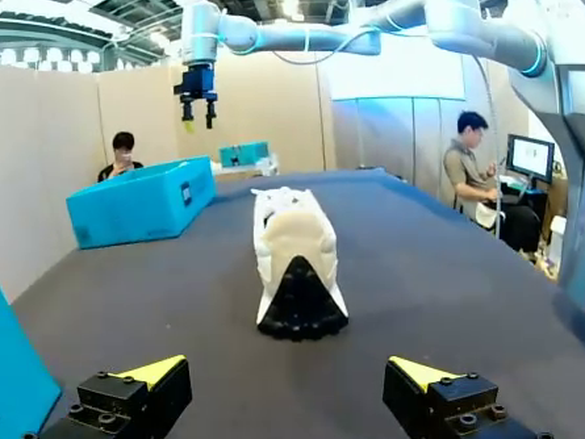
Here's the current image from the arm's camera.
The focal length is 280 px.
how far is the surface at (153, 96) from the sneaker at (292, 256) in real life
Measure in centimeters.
294.8cm
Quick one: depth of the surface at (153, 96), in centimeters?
243.6cm
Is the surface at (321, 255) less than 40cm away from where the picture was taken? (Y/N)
Y
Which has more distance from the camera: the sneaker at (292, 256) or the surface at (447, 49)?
the surface at (447, 49)
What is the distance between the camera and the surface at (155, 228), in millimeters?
549mm
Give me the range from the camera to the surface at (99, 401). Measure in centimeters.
5.3cm
